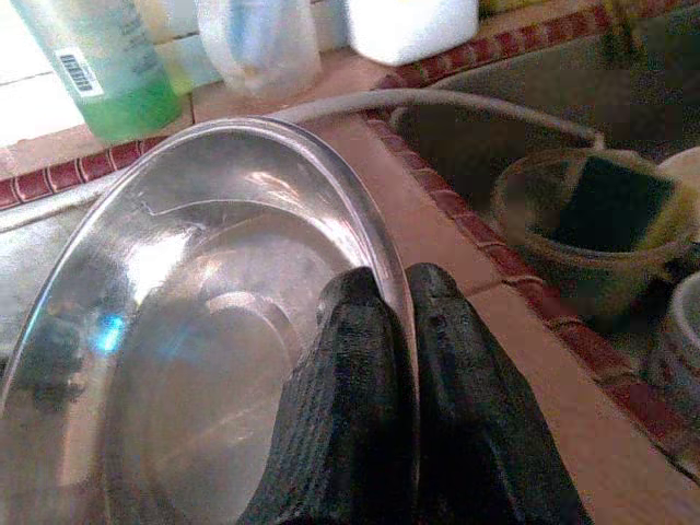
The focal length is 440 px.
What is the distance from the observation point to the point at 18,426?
0.161 metres

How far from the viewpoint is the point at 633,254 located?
0.881ft

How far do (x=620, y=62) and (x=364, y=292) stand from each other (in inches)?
15.21

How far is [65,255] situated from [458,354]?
0.555ft

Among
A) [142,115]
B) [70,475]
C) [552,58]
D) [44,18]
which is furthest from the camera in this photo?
[552,58]

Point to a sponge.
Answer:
(608, 219)

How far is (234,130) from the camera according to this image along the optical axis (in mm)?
129

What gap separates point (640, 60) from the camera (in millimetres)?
359

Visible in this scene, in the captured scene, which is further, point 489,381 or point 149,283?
point 149,283

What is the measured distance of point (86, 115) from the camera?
0.887 feet

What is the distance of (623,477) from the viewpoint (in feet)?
0.337

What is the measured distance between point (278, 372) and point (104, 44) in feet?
0.759

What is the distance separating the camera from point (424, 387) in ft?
0.222

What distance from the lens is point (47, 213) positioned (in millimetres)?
257

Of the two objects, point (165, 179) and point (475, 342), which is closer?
point (475, 342)

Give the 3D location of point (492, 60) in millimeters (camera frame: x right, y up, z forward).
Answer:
(105, 143, 322)

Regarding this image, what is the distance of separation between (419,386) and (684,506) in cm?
7.7

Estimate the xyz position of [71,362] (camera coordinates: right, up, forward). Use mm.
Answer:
(-112, -43, 176)
